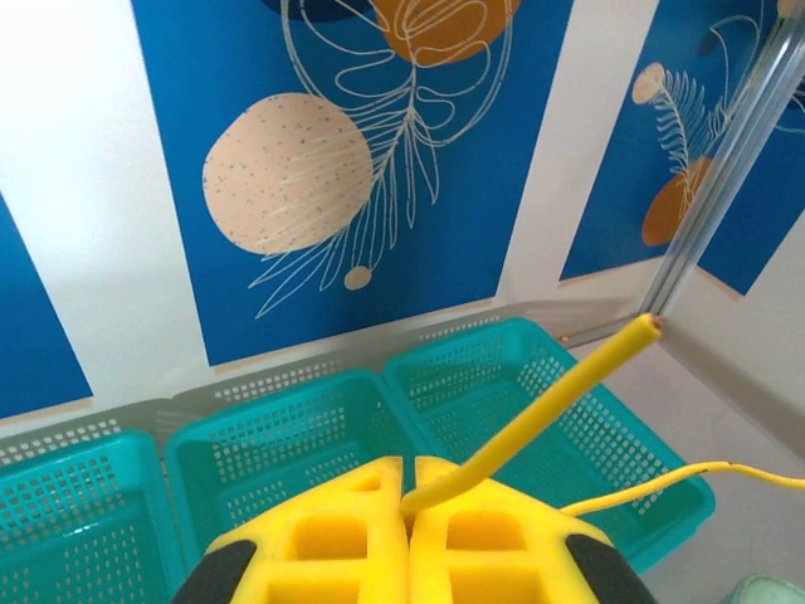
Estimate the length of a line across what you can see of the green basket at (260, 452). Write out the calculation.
Physical size ≈ 26.1 cm
Opposite edges: (173, 500), (407, 417)
Apparent size = √((407 − 173)² + (500 − 417)²) = 248 px
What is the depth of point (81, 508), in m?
0.541
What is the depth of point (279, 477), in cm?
62.3
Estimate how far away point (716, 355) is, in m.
0.887
